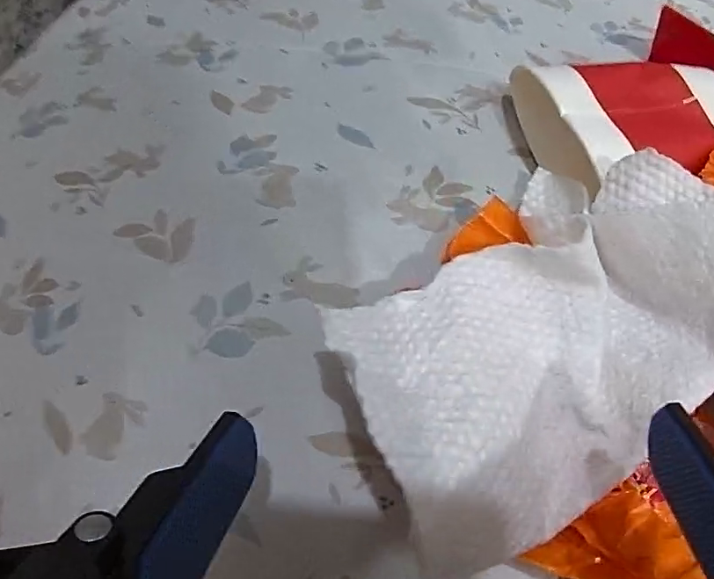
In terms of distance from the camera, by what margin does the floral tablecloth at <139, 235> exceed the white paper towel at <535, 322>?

5.3 cm

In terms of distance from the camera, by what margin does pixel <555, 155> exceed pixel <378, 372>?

7.4 cm

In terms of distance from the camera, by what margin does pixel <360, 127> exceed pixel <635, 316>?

8.0 cm

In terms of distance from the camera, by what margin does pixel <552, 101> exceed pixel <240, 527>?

4.1 cm

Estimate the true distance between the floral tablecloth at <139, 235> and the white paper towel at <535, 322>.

14.7 cm

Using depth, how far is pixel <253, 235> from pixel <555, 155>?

12.3 cm

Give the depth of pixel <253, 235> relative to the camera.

19.7 cm

